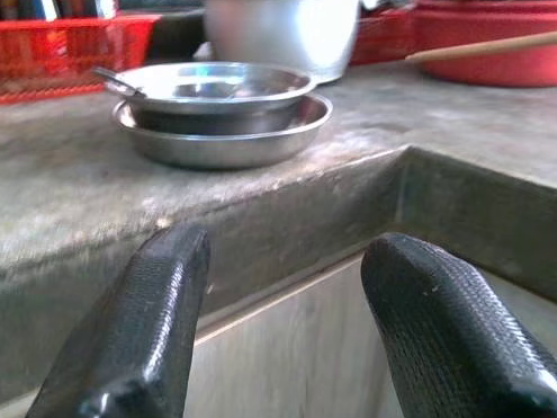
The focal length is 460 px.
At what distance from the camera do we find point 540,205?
12.29 inches

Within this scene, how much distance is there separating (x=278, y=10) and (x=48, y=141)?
29.6cm

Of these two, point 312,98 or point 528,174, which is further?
point 312,98

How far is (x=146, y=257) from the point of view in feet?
0.255

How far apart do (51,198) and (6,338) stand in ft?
0.289

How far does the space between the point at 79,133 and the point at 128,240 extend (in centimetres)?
19.6

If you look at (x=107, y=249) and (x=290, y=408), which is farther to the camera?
(x=290, y=408)

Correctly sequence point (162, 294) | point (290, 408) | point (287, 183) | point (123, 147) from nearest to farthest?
1. point (162, 294)
2. point (287, 183)
3. point (123, 147)
4. point (290, 408)

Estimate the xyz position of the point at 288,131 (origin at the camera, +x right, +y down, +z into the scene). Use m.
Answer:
(0.006, -0.051, 0.299)

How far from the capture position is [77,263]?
220mm

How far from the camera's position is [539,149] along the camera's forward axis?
380 mm

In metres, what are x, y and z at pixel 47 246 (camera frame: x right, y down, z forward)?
(-0.113, 0.018, 0.217)

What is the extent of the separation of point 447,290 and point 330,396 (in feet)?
1.344

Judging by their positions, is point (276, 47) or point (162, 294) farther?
point (276, 47)

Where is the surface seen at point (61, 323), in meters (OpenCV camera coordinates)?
(-0.110, 0.058, 0.225)

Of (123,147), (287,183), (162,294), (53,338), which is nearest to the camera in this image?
(162,294)

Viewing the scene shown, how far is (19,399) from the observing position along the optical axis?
0.228m

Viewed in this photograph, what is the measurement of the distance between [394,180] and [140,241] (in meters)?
0.224

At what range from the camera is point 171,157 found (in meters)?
0.304

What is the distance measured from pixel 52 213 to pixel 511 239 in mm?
306

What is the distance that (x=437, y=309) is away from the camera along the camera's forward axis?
0.233 feet

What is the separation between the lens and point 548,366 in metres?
0.060

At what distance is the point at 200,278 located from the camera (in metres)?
0.088
